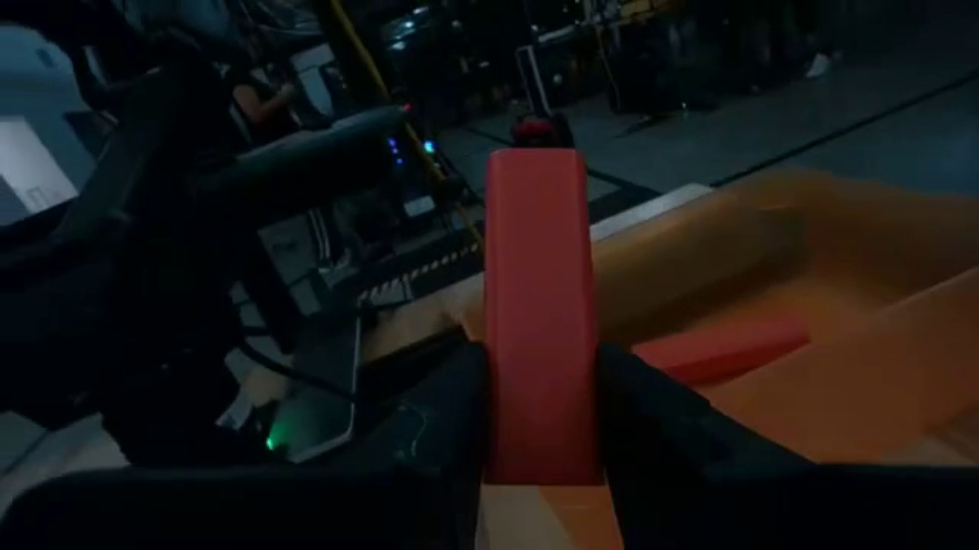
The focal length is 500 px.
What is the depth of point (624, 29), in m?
4.208
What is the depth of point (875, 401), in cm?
15.9
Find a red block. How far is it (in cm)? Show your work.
Position in the image: (539, 291)
Endpoints: (537, 148), (545, 485)
Size in pixels = sqrt((545 - 537)^2 + (485 - 148)^2) = 337 px
Actual size ≈ 7.0 cm
Depth = focal length * actual size / size in pixels = 500 * 7.0 / 337 = 10.4 cm
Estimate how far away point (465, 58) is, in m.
4.865
